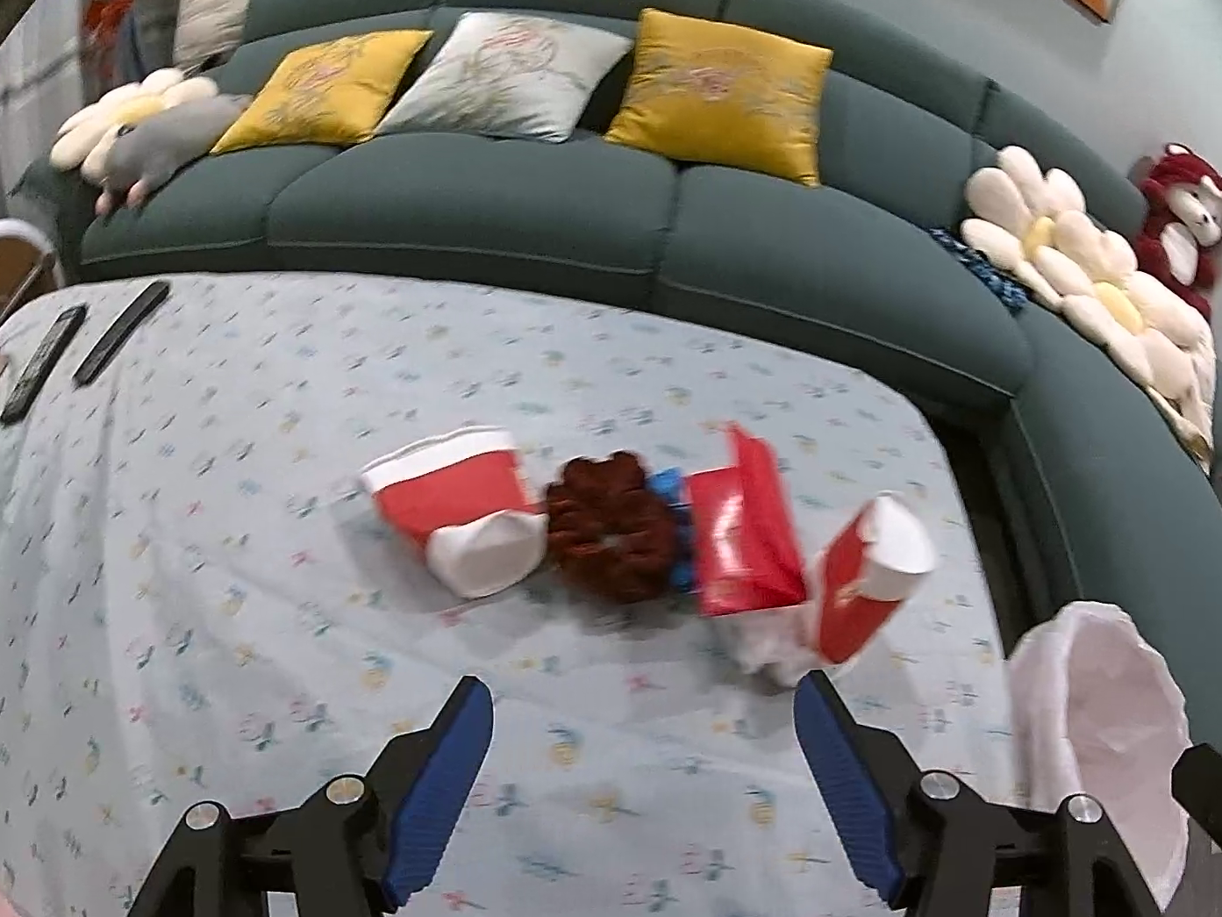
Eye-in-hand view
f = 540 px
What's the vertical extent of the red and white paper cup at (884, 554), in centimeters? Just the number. 8.3
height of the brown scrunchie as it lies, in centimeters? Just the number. 3.3
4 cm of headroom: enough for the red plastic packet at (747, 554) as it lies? No
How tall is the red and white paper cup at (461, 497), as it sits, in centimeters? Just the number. 4.5
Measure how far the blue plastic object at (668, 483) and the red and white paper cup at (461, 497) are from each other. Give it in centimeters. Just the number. 11.5
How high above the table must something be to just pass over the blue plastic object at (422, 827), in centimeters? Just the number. 16.1
